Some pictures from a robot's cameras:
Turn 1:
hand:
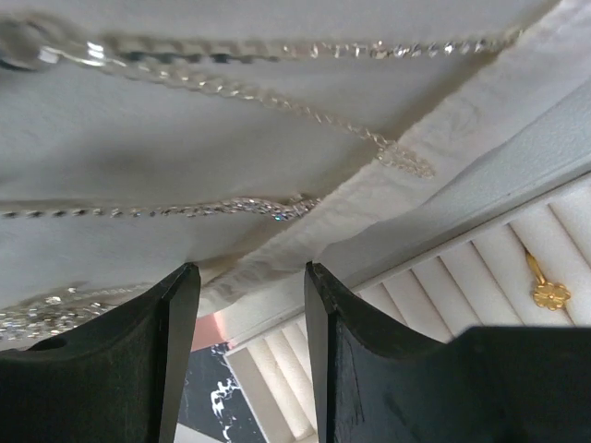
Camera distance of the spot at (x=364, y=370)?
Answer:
From where the picture was taken, the spot at (x=364, y=370) is about 0.060 m away.
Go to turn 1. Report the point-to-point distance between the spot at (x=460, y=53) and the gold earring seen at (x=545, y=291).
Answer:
The direct distance between the spot at (x=460, y=53) and the gold earring seen at (x=545, y=291) works out to 0.096 m.
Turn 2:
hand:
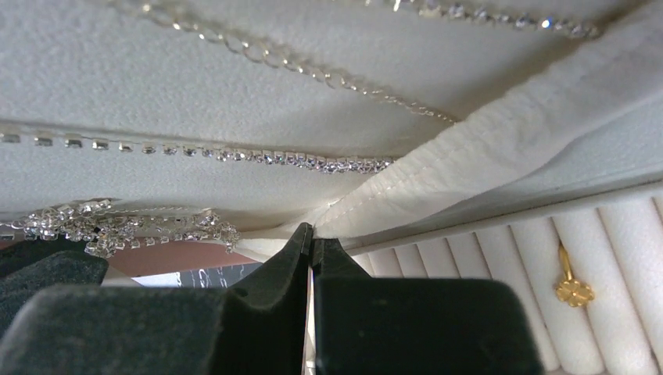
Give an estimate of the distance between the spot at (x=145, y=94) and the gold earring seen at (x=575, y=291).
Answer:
The gold earring seen at (x=575, y=291) lies at a distance from the spot at (x=145, y=94) of about 0.135 m.
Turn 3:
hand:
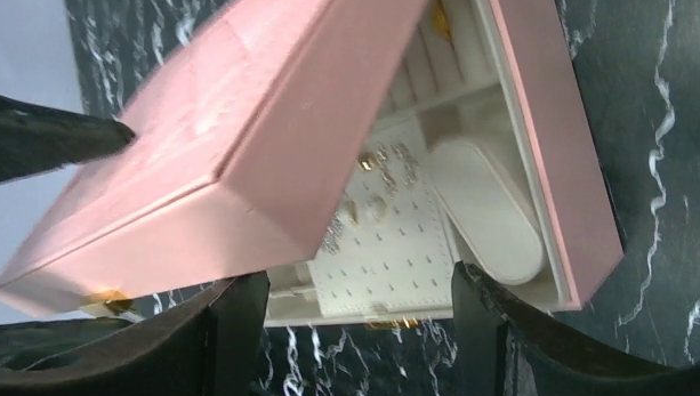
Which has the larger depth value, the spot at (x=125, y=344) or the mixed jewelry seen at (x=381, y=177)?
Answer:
As for the spot at (x=125, y=344) and the mixed jewelry seen at (x=381, y=177), the farther away is the mixed jewelry seen at (x=381, y=177).
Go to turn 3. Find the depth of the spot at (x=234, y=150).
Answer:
Seen from the camera, the spot at (x=234, y=150) lies at a depth of 0.108 m.
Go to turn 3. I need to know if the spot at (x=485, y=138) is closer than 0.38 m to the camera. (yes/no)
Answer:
yes
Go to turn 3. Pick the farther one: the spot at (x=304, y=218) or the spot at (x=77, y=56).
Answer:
Given the spot at (x=304, y=218) and the spot at (x=77, y=56), the farther one from the lens is the spot at (x=77, y=56).
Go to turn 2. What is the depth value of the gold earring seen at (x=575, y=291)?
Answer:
Relative to the camera, the gold earring seen at (x=575, y=291) sits at a depth of 0.110 m.
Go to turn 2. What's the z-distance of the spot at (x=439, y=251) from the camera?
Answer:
The camera is separated from the spot at (x=439, y=251) by 0.144 m.
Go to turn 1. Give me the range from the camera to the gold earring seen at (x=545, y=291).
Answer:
In camera coordinates, the gold earring seen at (x=545, y=291) has a depth of 0.139 m.
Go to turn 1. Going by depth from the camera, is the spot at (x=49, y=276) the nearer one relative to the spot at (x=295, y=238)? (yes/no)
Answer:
yes
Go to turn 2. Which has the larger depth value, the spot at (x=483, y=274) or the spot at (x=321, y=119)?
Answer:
Out of the spot at (x=483, y=274) and the spot at (x=321, y=119), the one further from the camera is the spot at (x=483, y=274).
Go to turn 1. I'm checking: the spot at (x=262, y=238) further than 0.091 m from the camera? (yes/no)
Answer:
yes
